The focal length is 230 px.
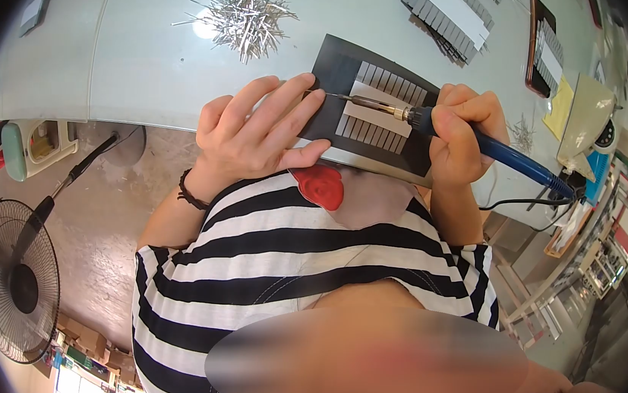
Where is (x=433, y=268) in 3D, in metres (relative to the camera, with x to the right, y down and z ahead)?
(0.119, 0.071, 0.202)

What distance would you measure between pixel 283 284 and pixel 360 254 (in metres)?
0.072

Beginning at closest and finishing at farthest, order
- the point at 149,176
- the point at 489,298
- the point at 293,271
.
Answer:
the point at 293,271 → the point at 489,298 → the point at 149,176

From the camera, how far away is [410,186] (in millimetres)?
251

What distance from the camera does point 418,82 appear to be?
0.200m

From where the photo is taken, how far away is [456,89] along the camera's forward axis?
13.8cm

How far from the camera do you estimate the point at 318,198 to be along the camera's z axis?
0.220m

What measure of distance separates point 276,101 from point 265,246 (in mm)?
116

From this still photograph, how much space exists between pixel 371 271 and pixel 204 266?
14.8 cm

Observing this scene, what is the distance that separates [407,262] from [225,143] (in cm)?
19.1

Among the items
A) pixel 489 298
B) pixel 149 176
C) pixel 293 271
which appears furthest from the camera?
pixel 149 176

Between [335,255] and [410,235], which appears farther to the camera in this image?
[410,235]

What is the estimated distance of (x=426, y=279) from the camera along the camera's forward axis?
0.192m

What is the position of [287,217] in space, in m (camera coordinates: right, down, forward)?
(-0.023, 0.018, 0.202)

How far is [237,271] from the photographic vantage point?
6.91 inches

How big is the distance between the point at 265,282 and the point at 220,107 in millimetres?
139

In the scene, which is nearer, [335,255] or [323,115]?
[335,255]

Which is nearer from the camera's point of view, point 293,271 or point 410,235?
point 293,271

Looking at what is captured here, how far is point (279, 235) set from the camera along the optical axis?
7.69 inches

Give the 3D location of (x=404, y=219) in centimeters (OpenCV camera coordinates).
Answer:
(9.0, 2.2, 21.9)

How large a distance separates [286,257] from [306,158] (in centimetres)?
9.3

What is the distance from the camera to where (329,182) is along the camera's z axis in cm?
23.0

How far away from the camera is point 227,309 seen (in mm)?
158
